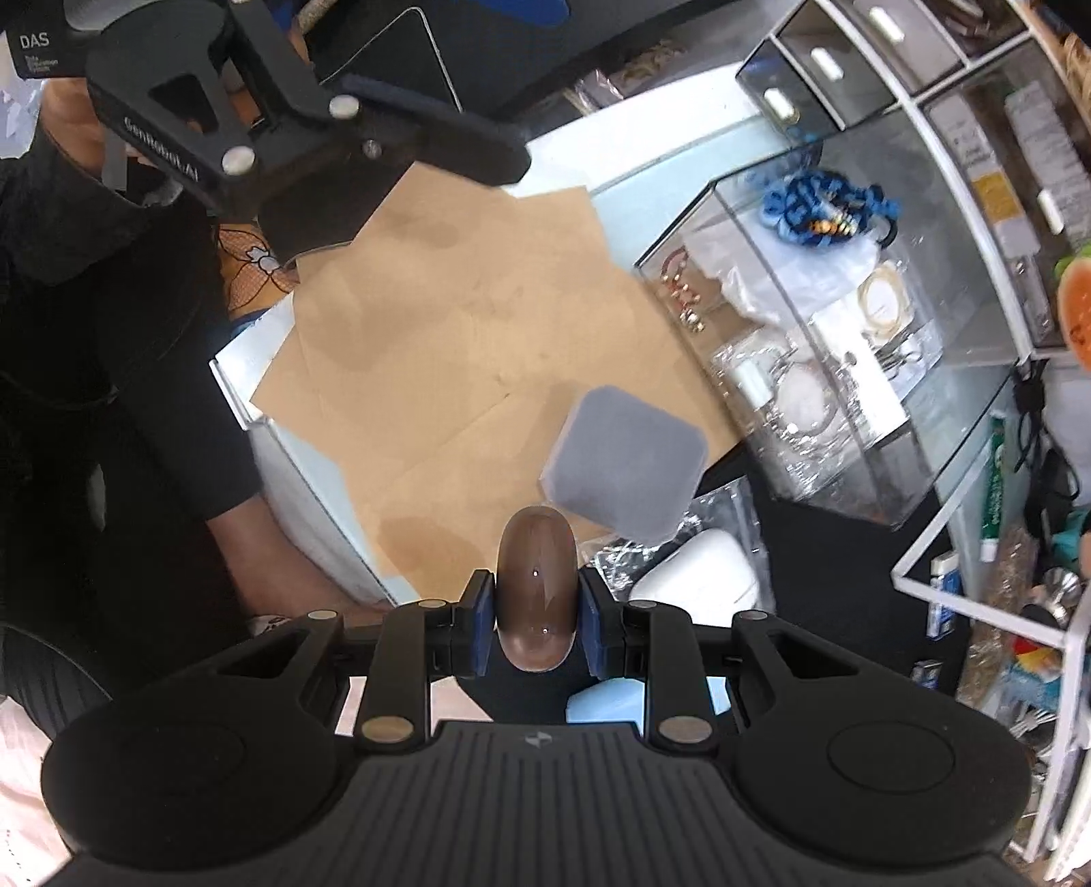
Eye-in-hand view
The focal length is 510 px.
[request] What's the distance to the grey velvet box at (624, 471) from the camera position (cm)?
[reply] 18 centimetres
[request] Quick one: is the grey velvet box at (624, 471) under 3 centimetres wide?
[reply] no
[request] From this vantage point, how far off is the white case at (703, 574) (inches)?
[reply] 8 inches
